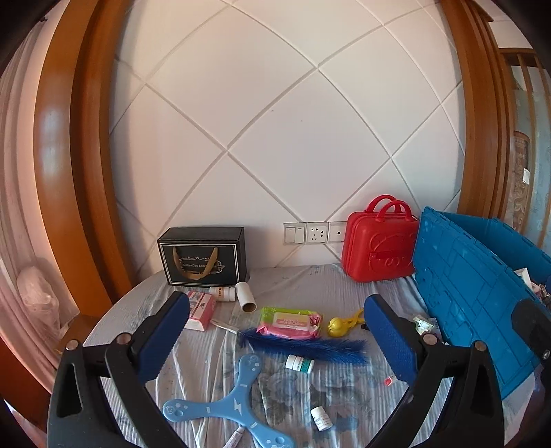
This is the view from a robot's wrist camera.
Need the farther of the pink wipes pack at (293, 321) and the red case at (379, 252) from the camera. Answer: The red case is the farther one.
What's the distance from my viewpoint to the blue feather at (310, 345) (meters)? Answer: 0.444 meters.
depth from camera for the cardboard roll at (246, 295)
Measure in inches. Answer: Somewhere near 23.7 inches.
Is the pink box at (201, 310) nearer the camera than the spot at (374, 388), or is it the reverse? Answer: The spot at (374, 388) is closer to the camera.
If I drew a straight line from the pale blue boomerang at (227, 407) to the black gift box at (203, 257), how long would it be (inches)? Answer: 17.5 inches
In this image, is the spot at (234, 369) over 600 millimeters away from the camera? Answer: no
